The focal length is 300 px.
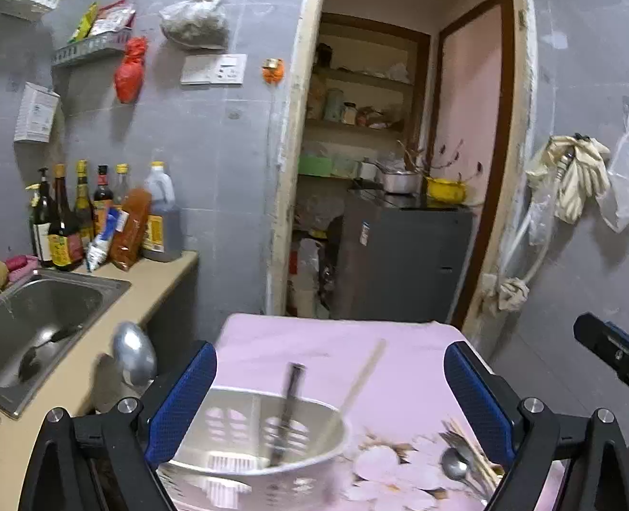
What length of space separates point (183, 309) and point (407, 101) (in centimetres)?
194.5

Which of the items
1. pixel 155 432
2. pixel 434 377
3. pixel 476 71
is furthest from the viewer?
pixel 476 71

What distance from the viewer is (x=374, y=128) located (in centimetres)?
189.9

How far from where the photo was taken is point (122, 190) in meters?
0.689

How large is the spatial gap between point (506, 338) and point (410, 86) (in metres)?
1.744

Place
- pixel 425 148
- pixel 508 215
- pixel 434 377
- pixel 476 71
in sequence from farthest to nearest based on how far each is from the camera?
pixel 425 148
pixel 476 71
pixel 508 215
pixel 434 377

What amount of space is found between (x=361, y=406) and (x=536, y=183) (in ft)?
2.624

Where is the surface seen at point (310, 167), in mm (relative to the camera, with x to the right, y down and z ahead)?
(-31, -567, 1853)

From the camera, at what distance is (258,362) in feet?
1.320

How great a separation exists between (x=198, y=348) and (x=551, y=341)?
982mm

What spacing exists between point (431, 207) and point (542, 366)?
0.807 metres

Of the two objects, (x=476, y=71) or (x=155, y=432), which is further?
(x=476, y=71)

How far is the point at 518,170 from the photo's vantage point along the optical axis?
2.452 ft

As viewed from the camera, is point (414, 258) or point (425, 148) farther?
point (425, 148)

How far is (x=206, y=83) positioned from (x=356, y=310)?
3.745 ft

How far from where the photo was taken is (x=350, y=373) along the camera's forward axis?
0.407 meters

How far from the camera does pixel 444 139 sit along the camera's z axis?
1.565 metres

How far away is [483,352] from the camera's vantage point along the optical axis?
0.965 metres

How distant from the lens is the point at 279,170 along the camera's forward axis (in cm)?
74.0

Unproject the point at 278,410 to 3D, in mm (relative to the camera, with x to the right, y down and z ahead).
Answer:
(-31, 126, 215)

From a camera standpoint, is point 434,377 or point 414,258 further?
point 414,258

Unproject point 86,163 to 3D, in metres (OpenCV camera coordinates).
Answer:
(-0.678, -0.273, 0.646)

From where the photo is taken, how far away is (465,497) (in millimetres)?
205
